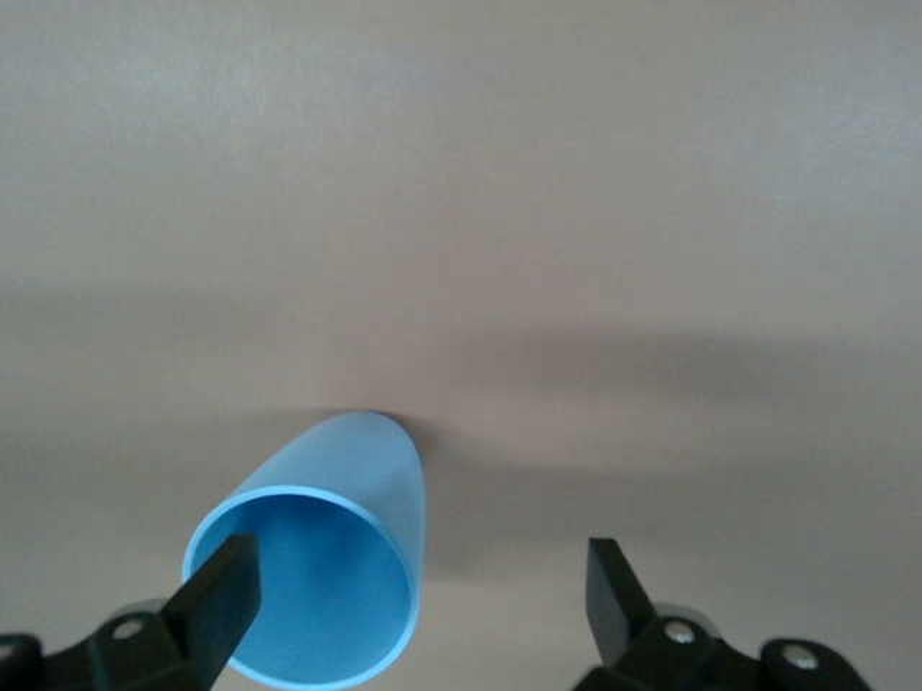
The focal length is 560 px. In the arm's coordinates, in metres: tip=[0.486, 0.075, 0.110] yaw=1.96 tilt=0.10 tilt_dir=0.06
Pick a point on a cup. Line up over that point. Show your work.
Cup: at (332, 536)
Spot straight below the gripper: (447, 418)
Offset right in the picture ≈ -0.054 m
Offset up in the picture ≈ -0.046 m
Picture right, in the arm's axes = (cos(yaw), sin(yaw)) = (cos(1.96), sin(1.96)) = (-0.379, 0.925)
Picture up, in the arm's axes = (-sin(yaw), cos(yaw)) = (-0.925, -0.379)
Move = offset right · picture right + offset up · picture up = -0.054 · (-0.379, 0.925) + (-0.046) · (-0.925, -0.379) = (0.063, -0.033) m
Target = tip + move = (0.486, 0.075) + (0.063, -0.033) = (0.549, 0.042) m
Distance to move = √(0.063² + (-0.033)²) = 0.071 m
Lined up to begin with (within 0.02 m)? 0.071 ≥ 0.02, so no
